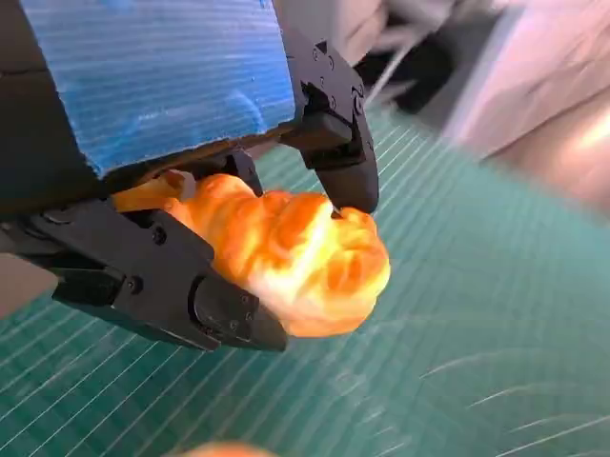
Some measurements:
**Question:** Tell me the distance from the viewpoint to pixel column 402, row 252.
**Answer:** 254 millimetres.

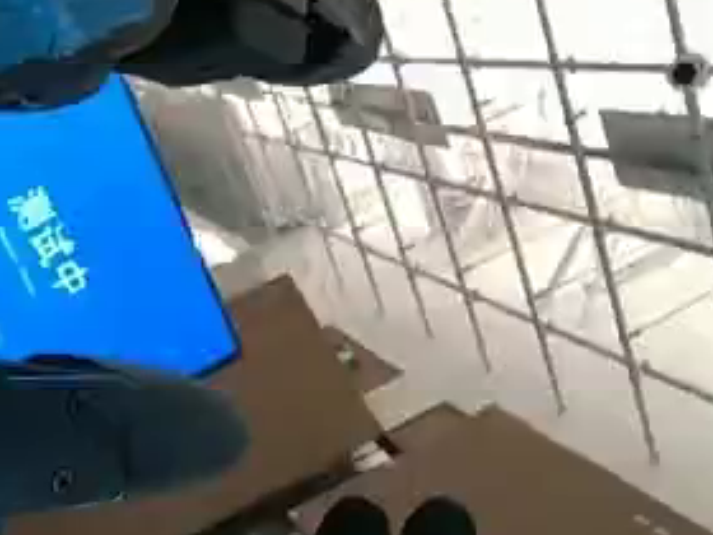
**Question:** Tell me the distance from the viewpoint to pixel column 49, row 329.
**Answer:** 1195 millimetres.

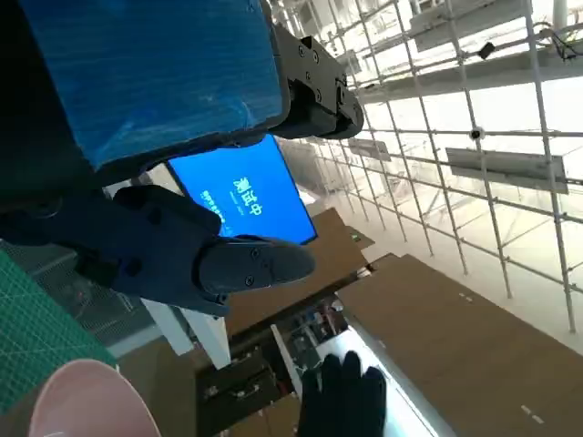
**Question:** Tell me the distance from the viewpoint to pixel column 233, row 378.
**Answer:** 3119 millimetres.

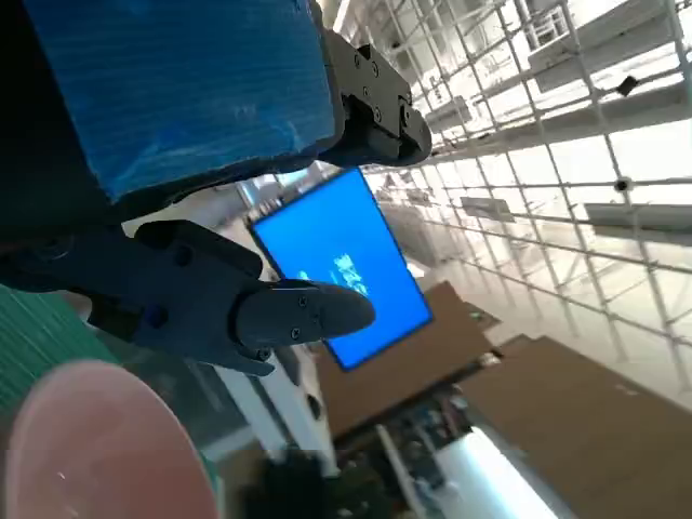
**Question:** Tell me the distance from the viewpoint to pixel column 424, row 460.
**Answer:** 3347 millimetres.

